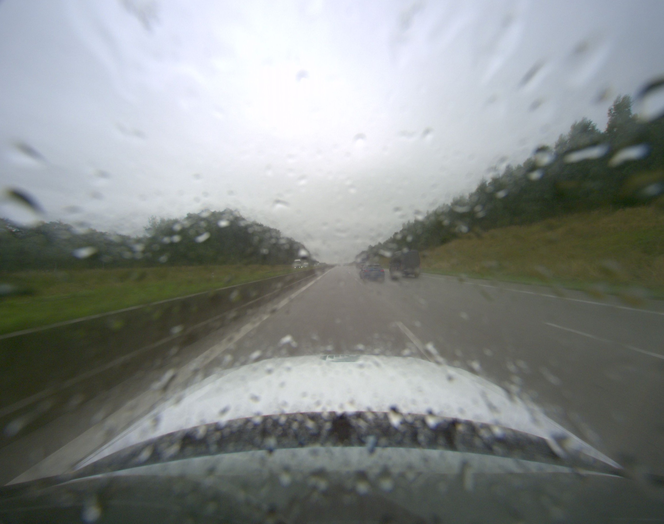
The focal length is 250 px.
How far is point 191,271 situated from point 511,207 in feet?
207

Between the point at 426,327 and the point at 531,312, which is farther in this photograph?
the point at 531,312

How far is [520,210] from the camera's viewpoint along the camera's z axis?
4627cm

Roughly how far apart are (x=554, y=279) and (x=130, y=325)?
22782 millimetres

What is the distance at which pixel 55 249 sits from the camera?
33742mm

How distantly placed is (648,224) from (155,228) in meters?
76.1

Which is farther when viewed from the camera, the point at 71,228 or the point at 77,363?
the point at 71,228

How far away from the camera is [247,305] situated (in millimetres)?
7850

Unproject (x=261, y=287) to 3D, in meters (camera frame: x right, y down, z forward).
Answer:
(-2.86, 1.02, 9.41)

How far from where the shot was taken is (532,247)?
24292 millimetres

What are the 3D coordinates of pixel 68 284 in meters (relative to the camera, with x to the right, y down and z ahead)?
(-26.64, 2.39, 24.67)

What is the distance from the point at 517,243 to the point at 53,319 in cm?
3490

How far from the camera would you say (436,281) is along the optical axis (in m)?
21.9

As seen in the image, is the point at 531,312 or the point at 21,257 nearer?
the point at 531,312

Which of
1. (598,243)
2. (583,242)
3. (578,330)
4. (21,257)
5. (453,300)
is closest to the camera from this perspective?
(578,330)

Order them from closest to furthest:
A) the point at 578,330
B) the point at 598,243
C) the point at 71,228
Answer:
the point at 578,330 < the point at 598,243 < the point at 71,228

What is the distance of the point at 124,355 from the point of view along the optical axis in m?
3.43

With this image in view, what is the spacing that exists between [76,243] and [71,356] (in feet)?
162

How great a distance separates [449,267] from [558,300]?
27.2 metres

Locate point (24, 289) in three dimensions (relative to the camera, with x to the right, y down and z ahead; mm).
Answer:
(-27098, 2485, 21556)

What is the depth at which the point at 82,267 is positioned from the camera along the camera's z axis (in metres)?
35.6

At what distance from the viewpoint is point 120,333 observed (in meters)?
3.45

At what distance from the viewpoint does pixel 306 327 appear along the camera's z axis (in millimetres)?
5939
